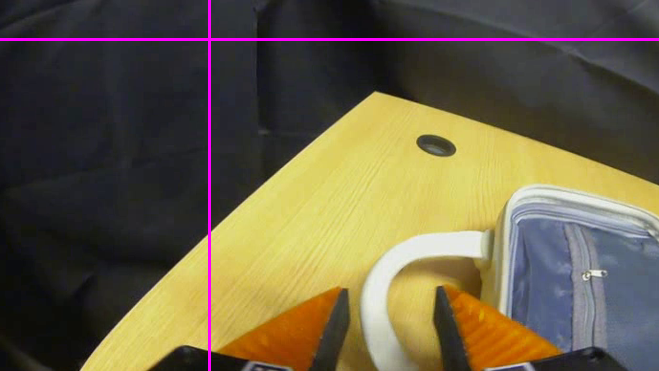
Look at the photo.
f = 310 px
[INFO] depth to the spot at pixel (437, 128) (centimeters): 38.5
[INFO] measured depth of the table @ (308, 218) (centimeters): 22.7
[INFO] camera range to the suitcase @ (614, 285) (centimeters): 12.6
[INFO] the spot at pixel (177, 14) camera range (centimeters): 34.4
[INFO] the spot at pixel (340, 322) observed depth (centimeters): 12.0
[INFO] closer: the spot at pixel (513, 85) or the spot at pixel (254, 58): spot at pixel (513, 85)
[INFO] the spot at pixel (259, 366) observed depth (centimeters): 7.3
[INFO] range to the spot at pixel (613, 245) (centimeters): 15.6
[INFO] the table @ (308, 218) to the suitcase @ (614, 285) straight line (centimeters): 23.2
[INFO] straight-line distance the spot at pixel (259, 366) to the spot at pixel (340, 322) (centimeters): 5.4
